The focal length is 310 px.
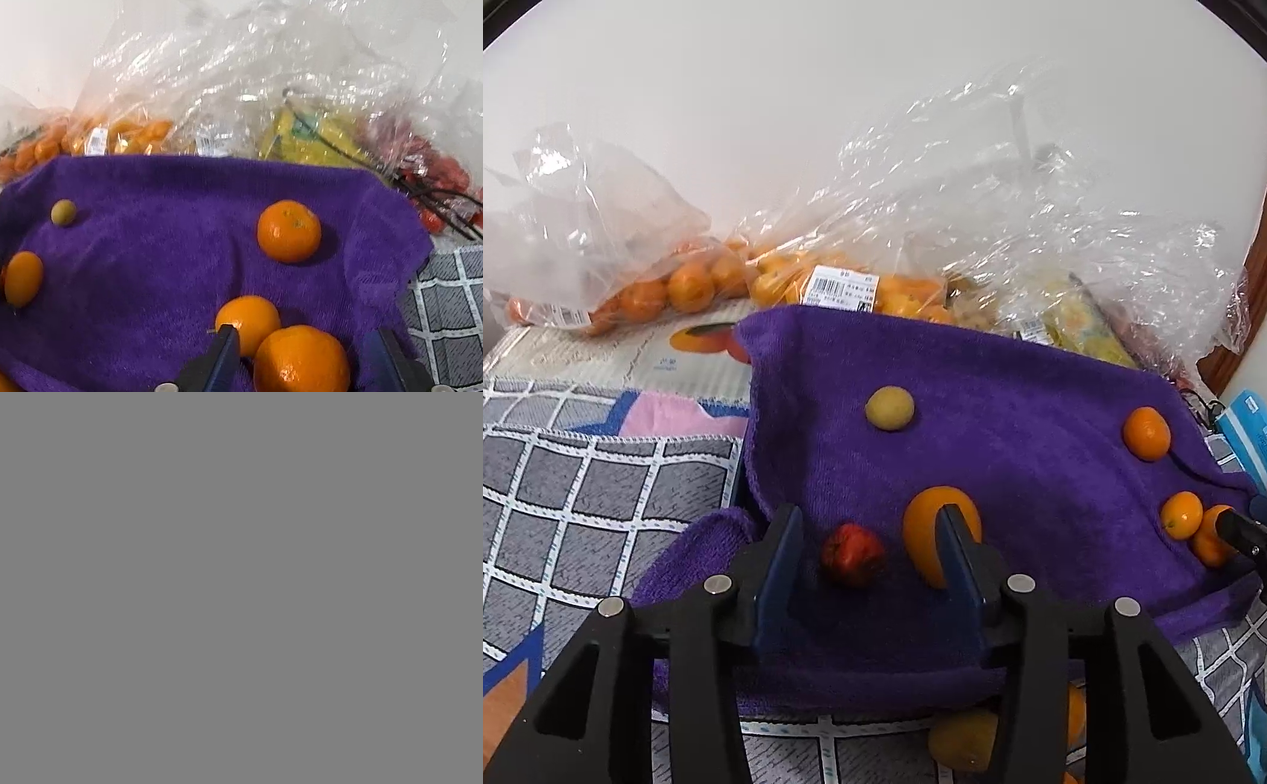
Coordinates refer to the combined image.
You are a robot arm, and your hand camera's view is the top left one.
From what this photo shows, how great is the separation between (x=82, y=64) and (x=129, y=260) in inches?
13.90

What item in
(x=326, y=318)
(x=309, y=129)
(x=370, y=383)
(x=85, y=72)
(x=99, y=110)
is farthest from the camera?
(x=85, y=72)

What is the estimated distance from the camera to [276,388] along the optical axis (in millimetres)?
104

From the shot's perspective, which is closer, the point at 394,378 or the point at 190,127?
the point at 394,378

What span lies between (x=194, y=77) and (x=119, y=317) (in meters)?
0.251

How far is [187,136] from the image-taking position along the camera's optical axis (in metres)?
0.299

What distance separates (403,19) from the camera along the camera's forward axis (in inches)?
6.69

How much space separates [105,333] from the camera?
16.3 cm

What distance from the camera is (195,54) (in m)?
0.315

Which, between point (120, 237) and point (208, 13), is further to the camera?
point (208, 13)

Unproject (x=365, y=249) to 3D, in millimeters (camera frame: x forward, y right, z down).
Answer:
(173, 75, 31)

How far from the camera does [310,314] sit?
16.4 cm

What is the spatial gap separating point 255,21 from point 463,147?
25.2 centimetres

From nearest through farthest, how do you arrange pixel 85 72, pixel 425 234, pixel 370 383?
pixel 370 383 < pixel 425 234 < pixel 85 72

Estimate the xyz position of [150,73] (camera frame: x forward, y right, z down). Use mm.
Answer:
(329, -110, -145)

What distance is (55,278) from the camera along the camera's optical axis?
0.661ft

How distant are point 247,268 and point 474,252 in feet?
0.558

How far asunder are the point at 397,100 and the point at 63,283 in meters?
0.284

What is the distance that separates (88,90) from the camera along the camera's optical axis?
35.0cm

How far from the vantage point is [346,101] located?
0.778ft

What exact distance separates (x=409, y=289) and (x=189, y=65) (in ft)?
1.004

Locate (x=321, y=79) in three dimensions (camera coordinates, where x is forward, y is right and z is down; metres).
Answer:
(0.249, 0.064, -0.103)

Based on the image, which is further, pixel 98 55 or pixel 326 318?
pixel 98 55
